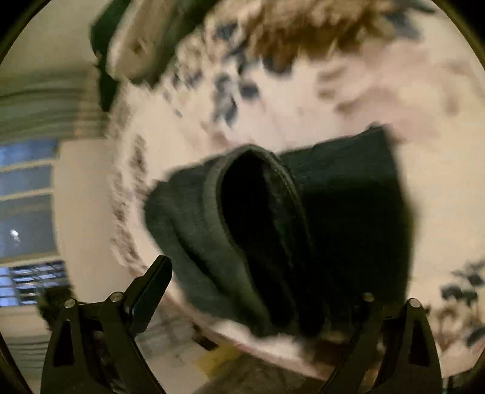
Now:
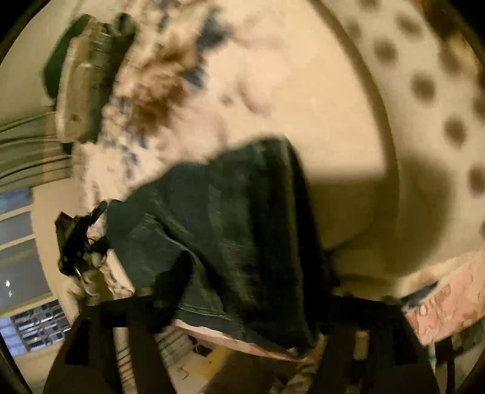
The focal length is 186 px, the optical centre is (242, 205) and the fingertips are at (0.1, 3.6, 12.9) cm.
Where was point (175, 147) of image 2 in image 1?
[348, 94]
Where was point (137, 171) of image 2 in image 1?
[245, 111]
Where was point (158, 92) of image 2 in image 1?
[318, 14]
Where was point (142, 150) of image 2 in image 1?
[266, 79]
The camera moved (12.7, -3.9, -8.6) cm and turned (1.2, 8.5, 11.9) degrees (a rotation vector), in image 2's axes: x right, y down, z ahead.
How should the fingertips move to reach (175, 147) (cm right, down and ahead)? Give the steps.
In image 1: (348, 94)
Lens distortion: too large to triangulate
Estimated depth: about 20.3 cm
Right of the camera: about -7.9 cm
Down from the camera: about -6.8 cm
From the fingertips = (right, down, depth) - fingertips = (-7.9, -6.8, 20.3) - (0.1, 3.6, 12.9) = (-8.0, -10.4, 7.4) cm
Between the fingers? no
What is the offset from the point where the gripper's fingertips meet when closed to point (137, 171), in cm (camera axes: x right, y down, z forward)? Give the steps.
In image 1: (245, 111)
Lens distortion: too large to triangulate
Estimated depth: about 26.4 cm
Right of the camera: about -17.0 cm
Down from the camera: about -5.5 cm
From the fingertips = (right, down, depth) - fingertips = (-17.0, -5.5, 26.4) - (0.1, 3.6, 12.9) = (-17.1, -9.1, 13.5) cm
Between the fingers? no
